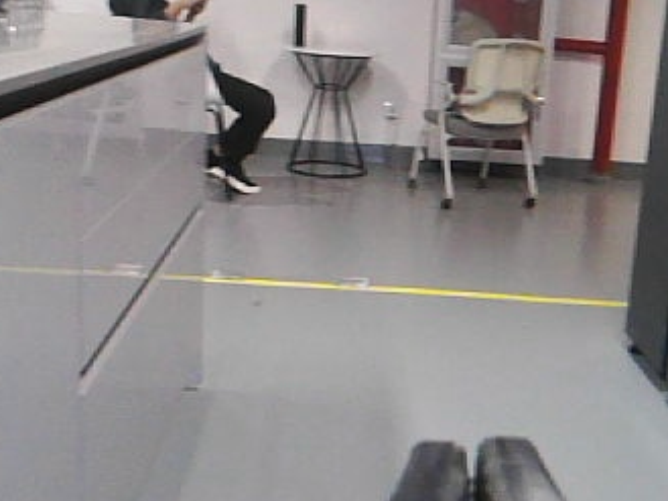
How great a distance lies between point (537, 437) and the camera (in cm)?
242.6

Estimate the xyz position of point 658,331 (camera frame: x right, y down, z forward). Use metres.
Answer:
(0.920, 0.232, 2.791)

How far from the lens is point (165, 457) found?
2245mm

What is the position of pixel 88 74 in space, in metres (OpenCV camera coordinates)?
(-0.325, -0.235, 1.374)

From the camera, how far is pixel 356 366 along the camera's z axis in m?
2.843

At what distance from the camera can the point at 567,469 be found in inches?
89.38

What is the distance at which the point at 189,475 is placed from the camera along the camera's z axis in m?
2.160

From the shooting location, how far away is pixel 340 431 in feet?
7.923

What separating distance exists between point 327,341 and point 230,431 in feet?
2.274

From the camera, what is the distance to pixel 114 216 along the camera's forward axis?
152.6cm

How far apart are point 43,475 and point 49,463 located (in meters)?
0.021

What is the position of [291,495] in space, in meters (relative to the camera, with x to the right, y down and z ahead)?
(-0.087, 0.508, 2.095)

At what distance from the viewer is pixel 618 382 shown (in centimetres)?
281.2

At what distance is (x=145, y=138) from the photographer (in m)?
1.736

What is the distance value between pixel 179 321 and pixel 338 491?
0.504 m

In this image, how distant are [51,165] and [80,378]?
0.329m

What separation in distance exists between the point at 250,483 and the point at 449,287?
168.1cm
